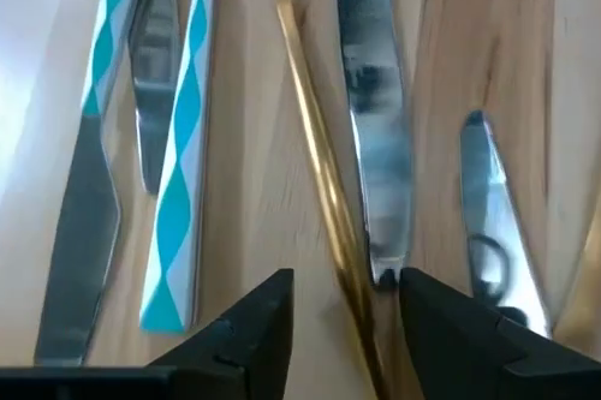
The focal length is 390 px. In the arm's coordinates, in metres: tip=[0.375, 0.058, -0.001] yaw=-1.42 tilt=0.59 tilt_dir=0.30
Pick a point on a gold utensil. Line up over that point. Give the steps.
Gold utensil: at (349, 251)
Spot straight below the gripper: (351, 288)
Offset right in the image ≈ 0.000 m
Offset up in the image ≈ 0.011 m
Image right, in the arm's axes = (cos(yaw), sin(yaw)) = (cos(-1.42), sin(-1.42)) = (0.150, -0.989)
Image up, in the arm's axes = (-sin(yaw), cos(yaw)) = (0.989, 0.150)
Move = offset right × image right + offset up × image up = 0.000 × (0.150, -0.989) + 0.011 × (0.989, 0.150) = (0.011, 0.002) m
Goal = tip + move = (0.375, 0.058) + (0.011, 0.002) = (0.386, 0.060) m
Length of the move = √(0.011² + 0.002²) = 0.011 m
Already lined up (within 0.02 m)? 0.011 < 0.02, so yes
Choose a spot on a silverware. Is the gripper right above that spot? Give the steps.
Silverware: at (156, 29)
Spot straight below the gripper: (351, 288)
Offset right in the image ≈ -0.065 m
Offset up in the image ≈ 0.090 m
Image right, in the arm's axes = (cos(yaw), sin(yaw)) = (cos(-1.42), sin(-1.42)) = (0.150, -0.989)
Image up, in the arm's axes = (-sin(yaw), cos(yaw)) = (0.989, 0.150)
Move = offset right × image right + offset up × image up = -0.065 × (0.150, -0.989) + 0.090 × (0.989, 0.150) = (0.079, 0.078) m
Goal = tip + move = (0.375, 0.058) + (0.079, 0.078) = (0.454, 0.136) m
Length of the move = √(0.079² + 0.078²) = 0.111 m
Lined up (within 0.02 m)? 0.111 ≥ 0.02, so no
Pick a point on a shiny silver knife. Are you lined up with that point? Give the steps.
Shiny silver knife: at (367, 31)
Spot straight below the gripper: (351, 288)
Offset right in the image ≈ 0.008 m
Offset up in the image ≈ 0.085 m
Image right, in the arm's axes = (cos(yaw), sin(yaw)) = (cos(-1.42), sin(-1.42)) = (0.150, -0.989)
Image up, in the arm's axes = (-sin(yaw), cos(yaw)) = (0.989, 0.150)
Move = offset right × image right + offset up × image up = 0.008 × (0.150, -0.989) + 0.085 × (0.989, 0.150) = (0.085, 0.005) m
Goal = tip + move = (0.375, 0.058) + (0.085, 0.005) = (0.460, 0.063) m
Length of the move = √(0.085² + 0.005²) = 0.085 m
Lined up (within 0.02 m)? 0.085 ≥ 0.02, so no
